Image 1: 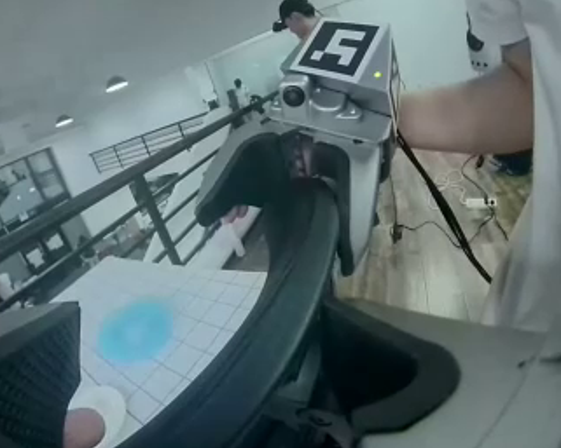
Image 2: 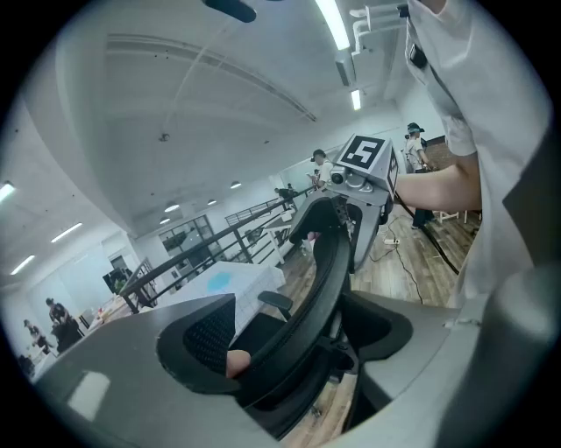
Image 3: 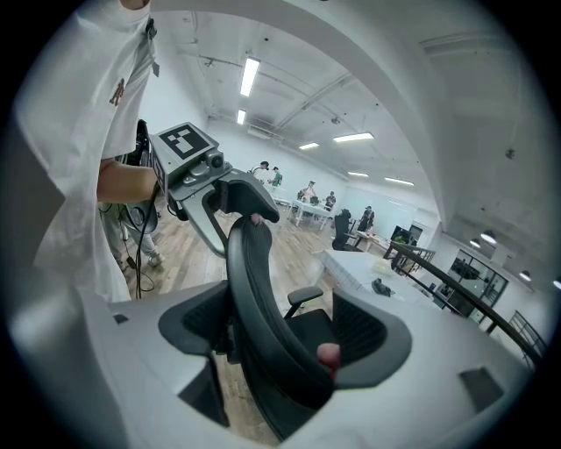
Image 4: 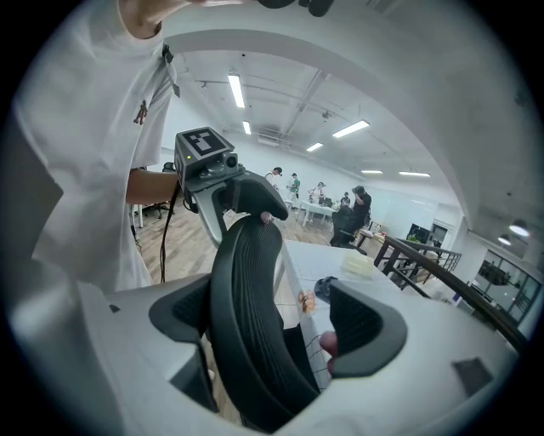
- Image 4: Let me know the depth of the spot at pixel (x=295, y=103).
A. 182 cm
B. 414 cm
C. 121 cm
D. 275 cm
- D.
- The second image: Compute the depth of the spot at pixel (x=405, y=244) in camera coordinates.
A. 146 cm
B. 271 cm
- A.
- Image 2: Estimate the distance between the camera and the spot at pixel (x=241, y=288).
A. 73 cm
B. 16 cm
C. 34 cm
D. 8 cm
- A.
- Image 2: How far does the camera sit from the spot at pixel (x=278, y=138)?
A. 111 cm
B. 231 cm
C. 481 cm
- C.
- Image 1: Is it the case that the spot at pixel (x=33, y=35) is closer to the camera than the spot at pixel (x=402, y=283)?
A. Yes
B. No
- B.
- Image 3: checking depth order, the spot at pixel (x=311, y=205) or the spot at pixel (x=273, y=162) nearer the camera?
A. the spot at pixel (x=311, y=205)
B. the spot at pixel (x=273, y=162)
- A.
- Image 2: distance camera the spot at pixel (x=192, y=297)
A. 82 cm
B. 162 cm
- A.
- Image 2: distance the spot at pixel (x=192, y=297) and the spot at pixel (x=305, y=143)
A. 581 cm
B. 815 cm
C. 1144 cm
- A.
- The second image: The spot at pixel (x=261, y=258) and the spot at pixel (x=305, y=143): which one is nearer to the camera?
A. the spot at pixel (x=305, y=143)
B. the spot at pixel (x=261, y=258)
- B.
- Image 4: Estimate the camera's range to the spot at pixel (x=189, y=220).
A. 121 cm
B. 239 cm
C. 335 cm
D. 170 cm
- B.
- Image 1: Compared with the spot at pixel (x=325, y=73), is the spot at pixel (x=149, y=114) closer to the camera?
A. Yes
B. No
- B.
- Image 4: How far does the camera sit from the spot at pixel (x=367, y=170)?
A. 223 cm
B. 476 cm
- B.
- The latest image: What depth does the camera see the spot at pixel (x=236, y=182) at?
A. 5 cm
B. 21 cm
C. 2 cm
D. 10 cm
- B.
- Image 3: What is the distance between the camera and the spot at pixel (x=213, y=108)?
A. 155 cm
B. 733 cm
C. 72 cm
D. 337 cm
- D.
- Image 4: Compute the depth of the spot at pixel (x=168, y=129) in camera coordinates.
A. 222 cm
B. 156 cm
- A.
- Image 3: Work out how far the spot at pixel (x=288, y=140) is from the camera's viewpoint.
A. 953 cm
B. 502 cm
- B.
